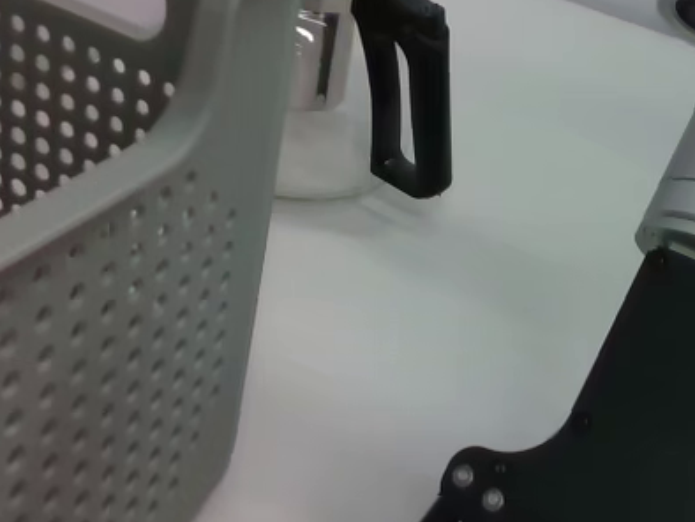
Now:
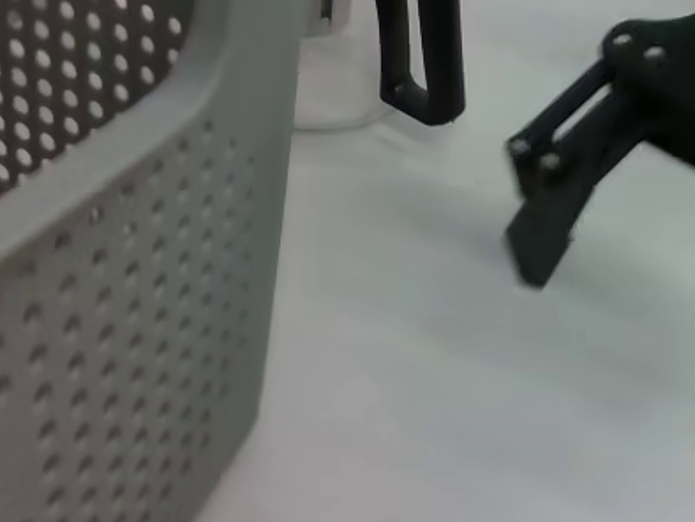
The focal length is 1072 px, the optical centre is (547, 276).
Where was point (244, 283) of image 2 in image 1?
[219, 331]
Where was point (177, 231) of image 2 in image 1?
[155, 275]
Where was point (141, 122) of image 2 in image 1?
[123, 167]
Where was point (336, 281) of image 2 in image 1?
[315, 342]
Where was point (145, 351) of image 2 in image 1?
[118, 388]
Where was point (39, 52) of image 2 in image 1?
[39, 111]
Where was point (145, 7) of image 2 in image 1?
[142, 72]
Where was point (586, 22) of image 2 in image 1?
[574, 107]
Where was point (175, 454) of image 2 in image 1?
[142, 495]
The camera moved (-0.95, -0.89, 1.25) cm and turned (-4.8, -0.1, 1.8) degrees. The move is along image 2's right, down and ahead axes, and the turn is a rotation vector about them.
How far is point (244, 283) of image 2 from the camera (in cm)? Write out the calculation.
In image 1: (219, 331)
Lens distortion: small
Without the rotation = (219, 331) rotated by (4.8, 0.1, -1.8) degrees = (222, 251)
Disparity in y = 251 − 283 = -32 px
Pixels from centre = 251 − 276 = -25 px
Depth = (focal length × move down − pixels from centre × move ahead) / disparity = (1072 × (-0.89) − (-25) × 1.25) / (-32) = (-954.08 − (-31.25)) / (-32) = -922.83 / (-32) = 28.8 cm
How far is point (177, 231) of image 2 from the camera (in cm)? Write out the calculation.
In image 1: (155, 275)
Lens distortion: small
Without the rotation = (155, 275) rotated by (4.8, 0.1, -1.8) degrees = (155, 197)
Disparity in y = 197 − 231 = -34 px
Pixels from centre = 197 − 276 = -79 px
Depth = (focal length × move down − pixels from centre × move ahead) / disparity = (1072 × (-0.89) − (-79) × 1.25) / (-34) = (-954.08 − (-98.75)) / (-34) = -855.33 / (-34) = 25.2 cm
